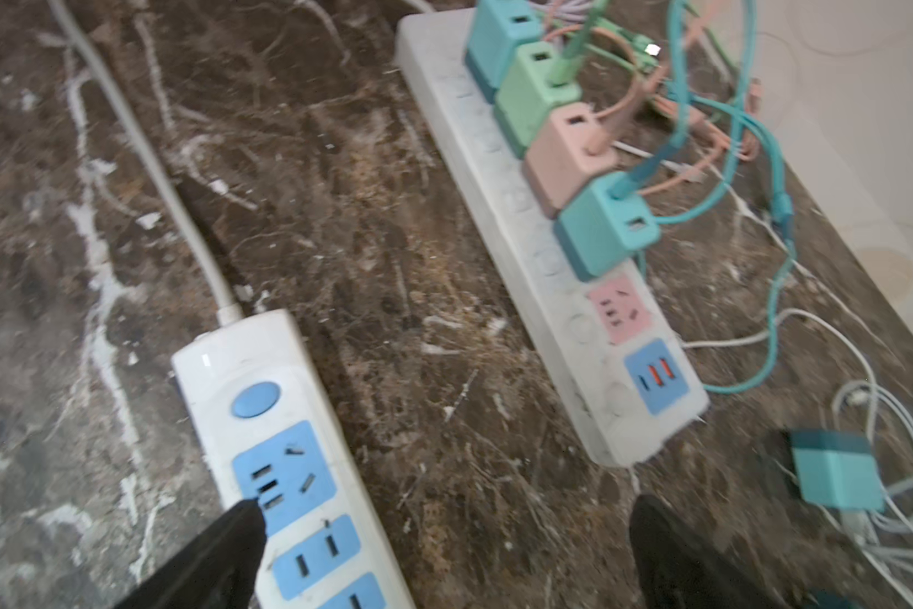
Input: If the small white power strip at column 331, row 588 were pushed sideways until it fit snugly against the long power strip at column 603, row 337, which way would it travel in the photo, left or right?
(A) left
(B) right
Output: B
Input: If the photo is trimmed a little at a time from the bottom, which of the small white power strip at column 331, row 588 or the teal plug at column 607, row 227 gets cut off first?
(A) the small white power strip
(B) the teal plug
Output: A
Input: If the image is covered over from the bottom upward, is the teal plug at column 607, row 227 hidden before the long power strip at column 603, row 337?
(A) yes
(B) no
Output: B
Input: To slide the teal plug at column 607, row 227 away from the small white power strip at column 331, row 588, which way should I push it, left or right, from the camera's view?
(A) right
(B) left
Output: A
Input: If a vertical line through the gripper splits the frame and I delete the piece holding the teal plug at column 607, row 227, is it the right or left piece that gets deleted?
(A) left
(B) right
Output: B
